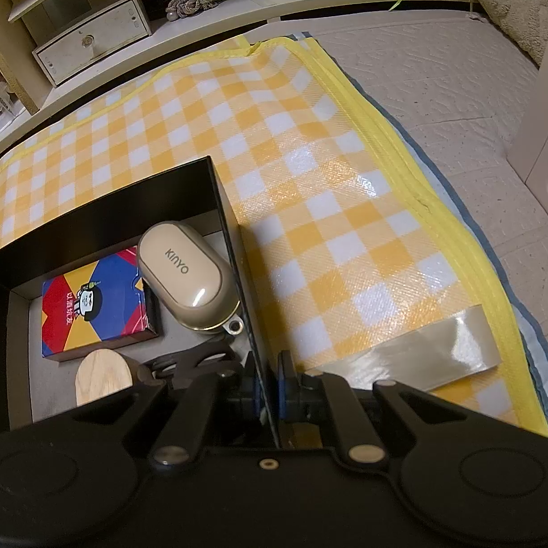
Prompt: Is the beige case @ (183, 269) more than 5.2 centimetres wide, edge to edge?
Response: No

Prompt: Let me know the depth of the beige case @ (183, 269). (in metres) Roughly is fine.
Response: 0.17

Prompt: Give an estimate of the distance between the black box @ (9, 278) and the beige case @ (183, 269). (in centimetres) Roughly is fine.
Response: 15

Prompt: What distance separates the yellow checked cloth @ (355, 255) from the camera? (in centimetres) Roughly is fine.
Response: 18

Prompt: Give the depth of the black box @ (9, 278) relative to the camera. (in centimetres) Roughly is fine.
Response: 19

